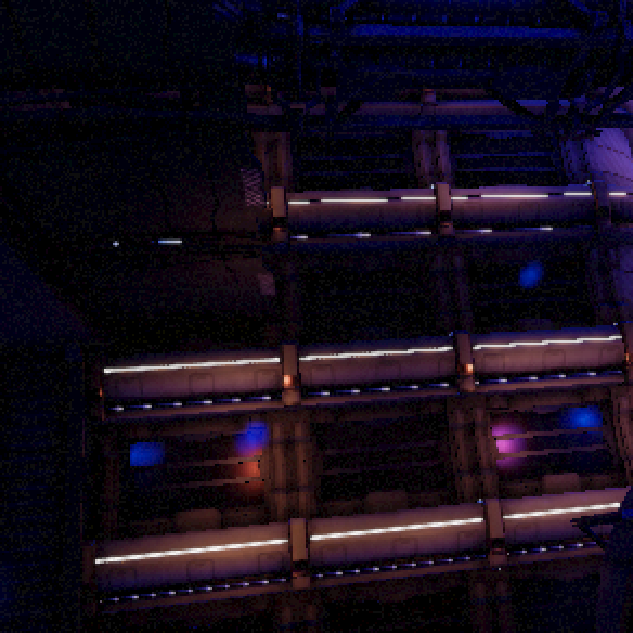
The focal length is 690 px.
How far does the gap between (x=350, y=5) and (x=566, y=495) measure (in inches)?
537

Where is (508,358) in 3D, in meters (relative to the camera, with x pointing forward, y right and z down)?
(18.98, 5.50, 1.22)

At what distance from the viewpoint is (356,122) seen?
40.1 feet

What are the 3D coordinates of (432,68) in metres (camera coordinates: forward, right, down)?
(11.63, 2.02, -4.13)

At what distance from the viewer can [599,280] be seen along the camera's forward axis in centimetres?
2069

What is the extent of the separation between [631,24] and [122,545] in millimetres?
15551

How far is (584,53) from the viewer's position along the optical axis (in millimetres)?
10606

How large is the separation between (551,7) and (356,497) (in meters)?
13.1

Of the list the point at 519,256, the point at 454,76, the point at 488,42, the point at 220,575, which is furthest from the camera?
the point at 519,256

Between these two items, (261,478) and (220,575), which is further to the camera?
(261,478)

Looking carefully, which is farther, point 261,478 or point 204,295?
point 261,478

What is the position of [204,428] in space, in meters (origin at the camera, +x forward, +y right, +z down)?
(19.42, -2.89, 3.09)

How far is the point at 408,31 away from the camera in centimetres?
1020

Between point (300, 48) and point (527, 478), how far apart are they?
13762 mm

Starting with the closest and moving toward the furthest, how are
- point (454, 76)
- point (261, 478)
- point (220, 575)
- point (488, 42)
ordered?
point (488, 42) < point (454, 76) < point (220, 575) < point (261, 478)

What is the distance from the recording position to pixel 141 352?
20048 mm

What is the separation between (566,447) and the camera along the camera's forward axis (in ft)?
63.6

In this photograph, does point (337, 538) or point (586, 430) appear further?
point (586, 430)

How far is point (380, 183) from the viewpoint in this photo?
22208mm

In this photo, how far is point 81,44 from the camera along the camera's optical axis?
9375 millimetres

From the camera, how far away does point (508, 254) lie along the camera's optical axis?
21270mm

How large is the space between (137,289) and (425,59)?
345 inches

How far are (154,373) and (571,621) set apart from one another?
1298 centimetres
